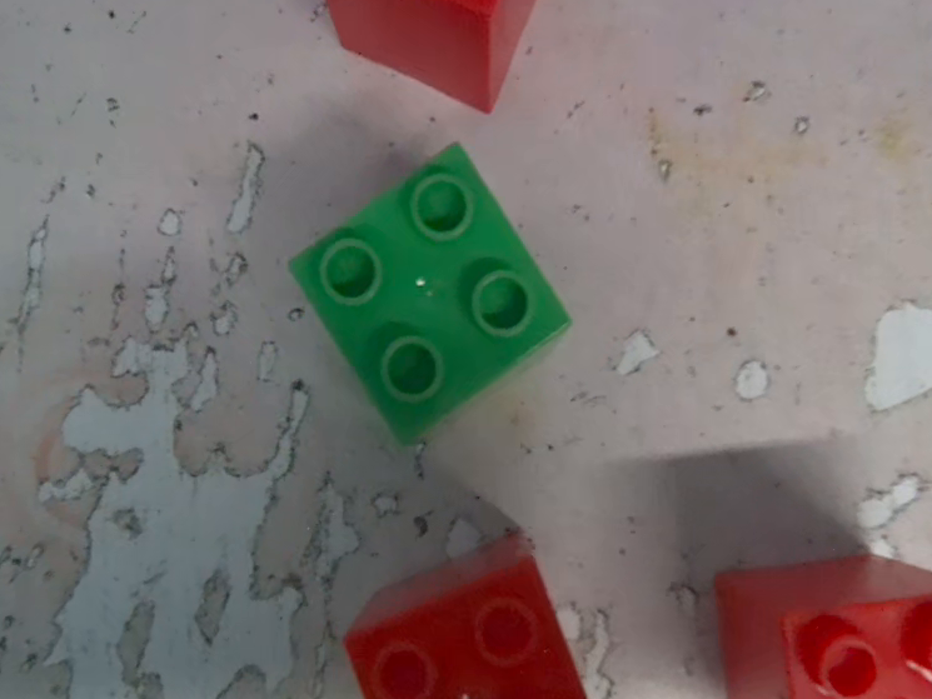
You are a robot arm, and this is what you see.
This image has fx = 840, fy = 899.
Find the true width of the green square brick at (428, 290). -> 3.1 centimetres
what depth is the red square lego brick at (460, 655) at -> 12.7 centimetres
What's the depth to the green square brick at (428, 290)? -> 12.7 centimetres
